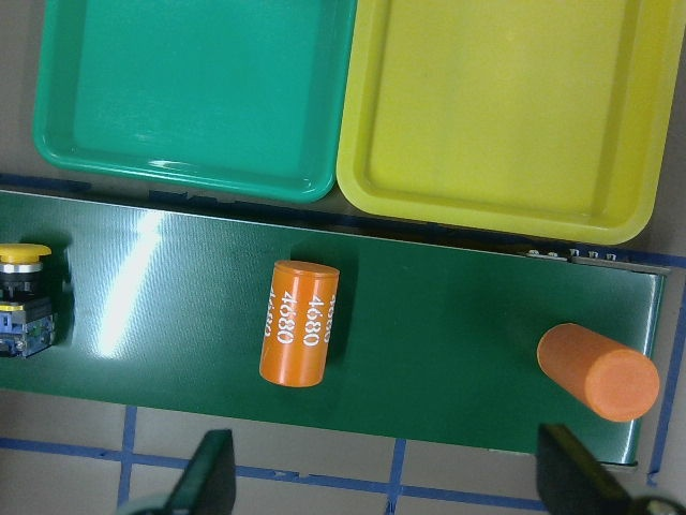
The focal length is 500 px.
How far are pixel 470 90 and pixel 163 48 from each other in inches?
10.39

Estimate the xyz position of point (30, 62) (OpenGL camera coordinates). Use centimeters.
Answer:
(-27.4, 16.5, -42.4)

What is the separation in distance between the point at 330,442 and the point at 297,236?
20.2cm

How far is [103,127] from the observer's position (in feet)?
1.395

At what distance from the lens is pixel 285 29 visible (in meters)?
0.420

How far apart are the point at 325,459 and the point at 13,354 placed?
0.266 m

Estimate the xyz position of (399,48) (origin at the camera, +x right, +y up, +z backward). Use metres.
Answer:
(0.043, 0.175, -0.422)

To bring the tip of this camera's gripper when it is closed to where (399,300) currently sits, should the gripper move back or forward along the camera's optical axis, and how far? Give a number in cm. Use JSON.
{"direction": "forward", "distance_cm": 21.7}

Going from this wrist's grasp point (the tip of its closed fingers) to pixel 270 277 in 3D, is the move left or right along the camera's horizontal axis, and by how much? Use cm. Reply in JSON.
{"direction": "left", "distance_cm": 7.0}

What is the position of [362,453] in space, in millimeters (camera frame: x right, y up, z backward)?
(12, -181, -452)

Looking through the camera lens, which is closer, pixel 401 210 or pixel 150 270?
pixel 150 270

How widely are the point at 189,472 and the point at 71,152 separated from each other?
37.9cm

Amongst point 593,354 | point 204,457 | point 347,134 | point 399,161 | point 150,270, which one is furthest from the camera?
point 399,161

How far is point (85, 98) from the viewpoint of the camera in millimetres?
423

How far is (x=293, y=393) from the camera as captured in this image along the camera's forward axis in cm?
38.2

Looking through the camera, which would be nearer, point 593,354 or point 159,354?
point 593,354

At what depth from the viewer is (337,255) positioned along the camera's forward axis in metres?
0.372

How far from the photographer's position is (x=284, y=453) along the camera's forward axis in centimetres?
45.2

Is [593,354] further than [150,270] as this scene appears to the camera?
No

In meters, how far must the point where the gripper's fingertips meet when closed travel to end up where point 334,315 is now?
0.219

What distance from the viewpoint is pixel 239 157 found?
16.90 inches

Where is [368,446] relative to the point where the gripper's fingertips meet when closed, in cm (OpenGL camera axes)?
(0.6, -11.5, -29.2)

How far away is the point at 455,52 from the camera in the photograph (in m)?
0.423

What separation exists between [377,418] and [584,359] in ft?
0.513

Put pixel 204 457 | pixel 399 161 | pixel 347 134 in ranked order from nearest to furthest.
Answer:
pixel 204 457 → pixel 347 134 → pixel 399 161

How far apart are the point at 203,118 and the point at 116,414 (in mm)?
277

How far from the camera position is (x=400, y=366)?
14.99 inches
